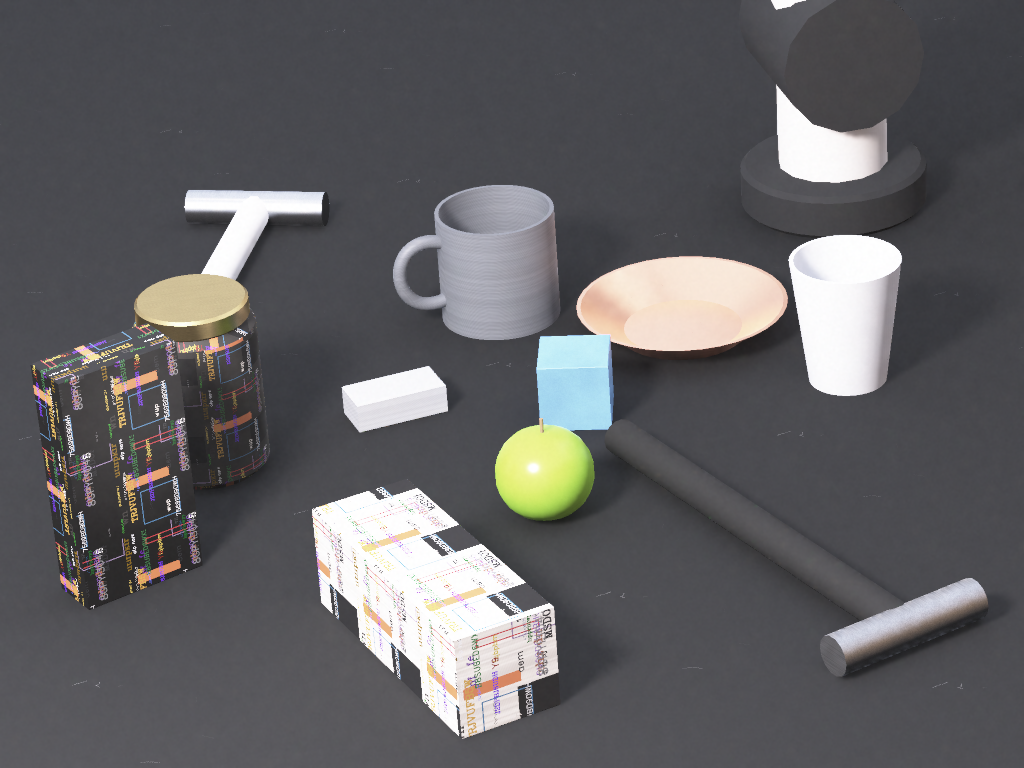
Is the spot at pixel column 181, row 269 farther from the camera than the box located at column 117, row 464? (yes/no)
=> Yes
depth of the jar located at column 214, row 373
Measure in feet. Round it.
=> Close to 8ft.
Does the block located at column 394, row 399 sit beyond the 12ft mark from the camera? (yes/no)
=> No
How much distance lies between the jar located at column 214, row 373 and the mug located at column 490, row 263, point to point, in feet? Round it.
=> Estimated: 1ft.
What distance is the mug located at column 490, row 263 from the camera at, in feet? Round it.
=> Its depth is about 9ft.
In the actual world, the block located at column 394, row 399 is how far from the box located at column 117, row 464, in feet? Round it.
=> That's roughly 1ft.
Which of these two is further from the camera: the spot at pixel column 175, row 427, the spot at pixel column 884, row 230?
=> The spot at pixel column 884, row 230 sits farther back.
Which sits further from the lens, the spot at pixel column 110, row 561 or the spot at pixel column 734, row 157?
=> I think the spot at pixel column 734, row 157.
